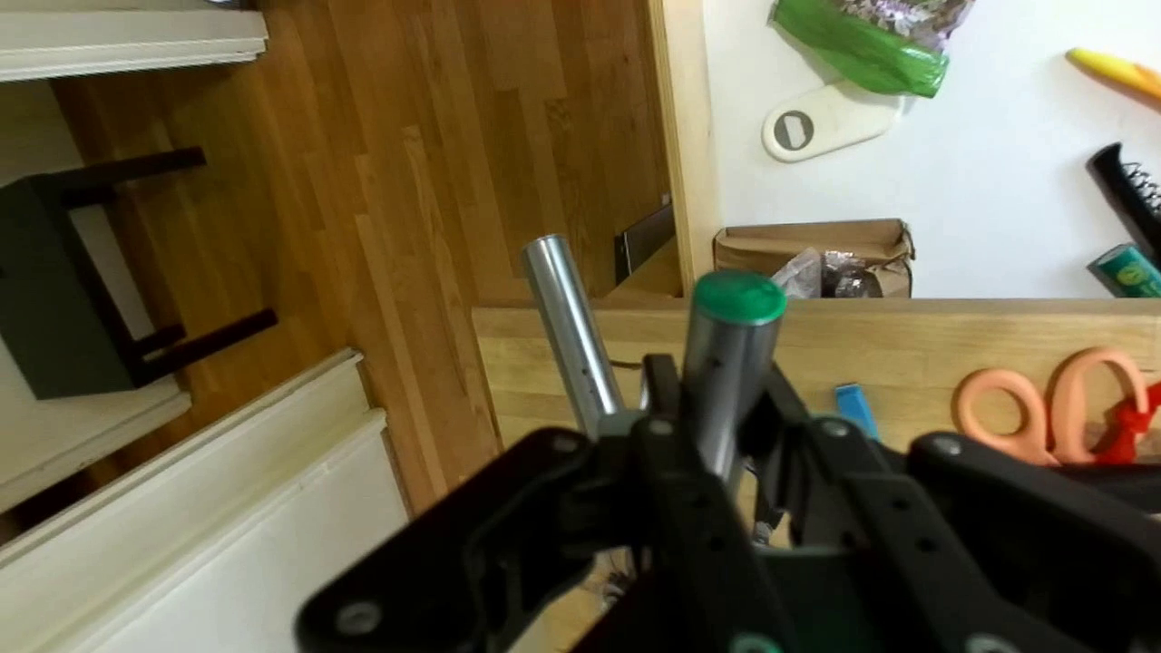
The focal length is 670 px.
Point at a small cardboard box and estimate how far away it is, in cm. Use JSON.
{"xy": [812, 241], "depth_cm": 56.3}
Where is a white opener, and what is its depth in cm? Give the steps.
Position in the image: (831, 121)
Edge pixels: (827, 84), (847, 146)
Size in the image = sqrt((847 - 827)**2 + (146 - 84)**2) = 65 px
Actual size ~ 5.0 cm
Distance = focal length * actual size / size in the image = 670 * 5.0 / 65 = 51.5 cm
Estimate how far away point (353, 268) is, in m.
1.878
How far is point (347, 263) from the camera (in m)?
1.879
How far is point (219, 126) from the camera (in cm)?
190.5
